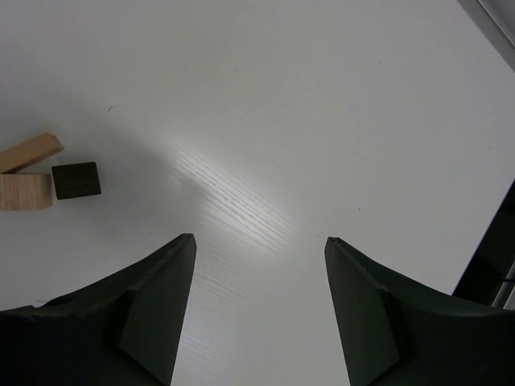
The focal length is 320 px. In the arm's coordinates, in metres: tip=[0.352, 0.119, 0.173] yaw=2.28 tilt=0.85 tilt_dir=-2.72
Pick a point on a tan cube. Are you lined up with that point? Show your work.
Tan cube: at (24, 192)
Spot straight below the gripper: (204, 209)
Error right in the image ≈ -0.149 m
Error up in the image ≈ 0.021 m
Image right, in the arm's axes = (cos(yaw), sin(yaw)) = (cos(2.28), sin(2.28)) = (-0.651, 0.759)
Image up, in the arm's axes = (-sin(yaw), cos(yaw)) = (-0.759, -0.651)
Move = error right × image right + error up × image up = -0.149 × (-0.651, 0.759) + 0.021 × (-0.759, -0.651) = (0.081, -0.127) m
New position = tip + move = (0.352, 0.119) + (0.081, -0.127) = (0.433, -0.008) m
Distance to move = √(0.081² + (-0.127)²) = 0.151 m
Lined up (within 0.02 m)? 0.151 ≥ 0.02, so no
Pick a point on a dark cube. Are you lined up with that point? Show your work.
Dark cube: at (76, 180)
Spot straight below the gripper: (204, 209)
Error right in the image ≈ -0.114 m
Error up in the image ≈ 0.030 m
Image right, in the arm's axes = (cos(yaw), sin(yaw)) = (cos(2.28), sin(2.28)) = (-0.651, 0.759)
Image up, in the arm's axes = (-sin(yaw), cos(yaw)) = (-0.759, -0.651)
Move = error right × image right + error up × image up = -0.114 × (-0.651, 0.759) + 0.030 × (-0.759, -0.651) = (0.051, -0.106) m
New position = tip + move = (0.352, 0.119) + (0.051, -0.106) = (0.403, 0.013) m
Distance to move = √(0.051² + (-0.106)²) = 0.118 m
Lined up (within 0.02 m)? 0.118 ≥ 0.02, so no
